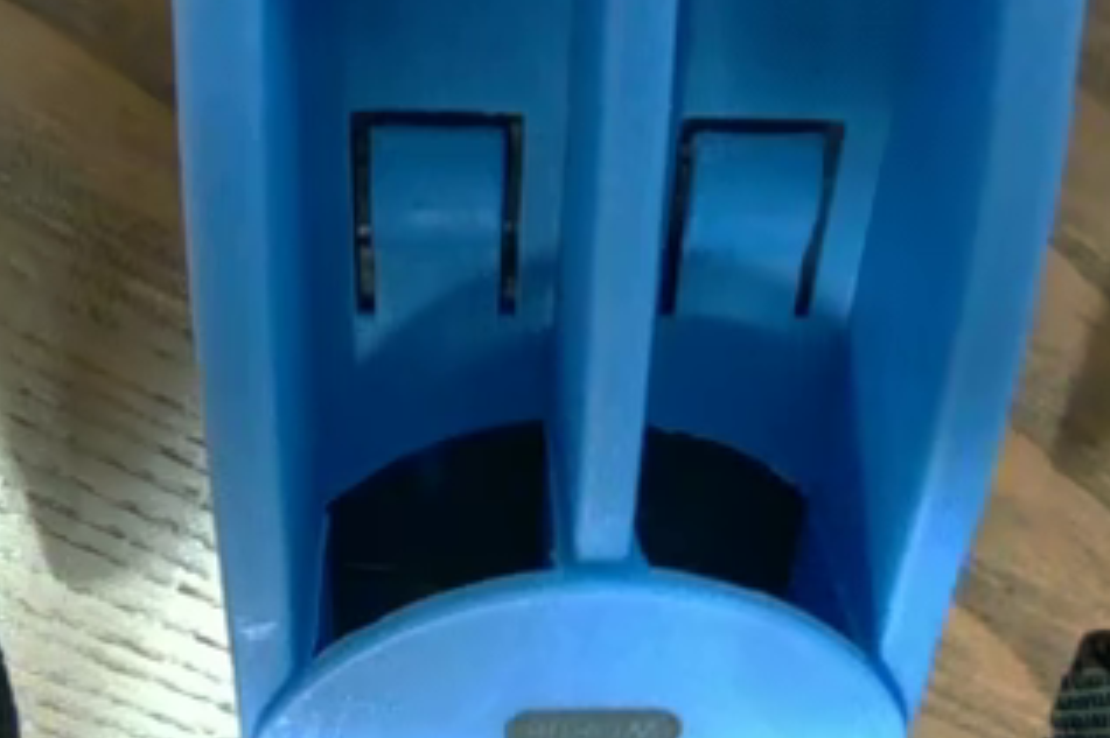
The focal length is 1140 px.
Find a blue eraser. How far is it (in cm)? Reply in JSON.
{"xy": [628, 61], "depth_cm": 6.5}
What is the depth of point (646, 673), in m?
0.080
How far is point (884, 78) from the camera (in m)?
0.078
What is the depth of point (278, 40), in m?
0.066
